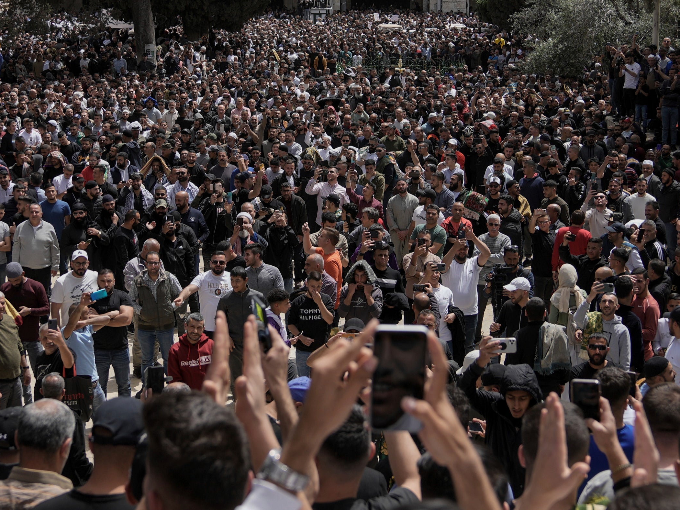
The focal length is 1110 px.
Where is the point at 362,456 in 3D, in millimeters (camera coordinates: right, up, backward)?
(73, -624, -3470)

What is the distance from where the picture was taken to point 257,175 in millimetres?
13772

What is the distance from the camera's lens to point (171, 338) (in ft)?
31.5

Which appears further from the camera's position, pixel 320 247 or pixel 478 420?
pixel 320 247

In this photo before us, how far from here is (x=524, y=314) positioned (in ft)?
27.2

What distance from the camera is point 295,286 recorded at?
1135 cm

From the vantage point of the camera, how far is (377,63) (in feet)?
119

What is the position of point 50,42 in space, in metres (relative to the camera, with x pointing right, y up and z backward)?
(-8.64, 6.36, -33.52)

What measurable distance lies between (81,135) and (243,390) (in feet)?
56.0

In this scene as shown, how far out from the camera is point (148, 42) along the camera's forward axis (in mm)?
33115

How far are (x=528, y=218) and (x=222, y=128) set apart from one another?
9105mm

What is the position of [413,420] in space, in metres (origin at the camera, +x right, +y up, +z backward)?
(0.16, -0.36, -2.40)

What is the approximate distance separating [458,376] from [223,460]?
452 cm

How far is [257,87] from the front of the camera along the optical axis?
26.1 m

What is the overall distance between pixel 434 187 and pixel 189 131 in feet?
27.3

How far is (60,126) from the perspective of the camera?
65.3 ft

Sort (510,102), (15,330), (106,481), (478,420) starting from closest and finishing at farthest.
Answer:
(106,481), (478,420), (15,330), (510,102)

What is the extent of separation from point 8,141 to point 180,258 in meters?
7.54

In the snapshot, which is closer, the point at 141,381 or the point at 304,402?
the point at 304,402

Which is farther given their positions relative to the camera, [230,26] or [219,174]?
[230,26]

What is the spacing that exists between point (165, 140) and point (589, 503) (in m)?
14.0

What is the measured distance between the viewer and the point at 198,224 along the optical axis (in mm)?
12162

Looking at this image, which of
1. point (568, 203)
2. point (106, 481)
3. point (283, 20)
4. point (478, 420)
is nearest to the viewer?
point (106, 481)
